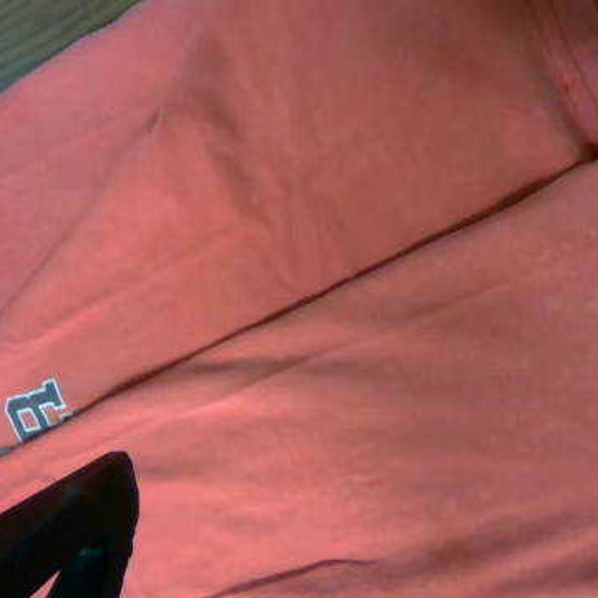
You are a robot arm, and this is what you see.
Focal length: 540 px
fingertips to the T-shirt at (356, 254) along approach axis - 5.6in
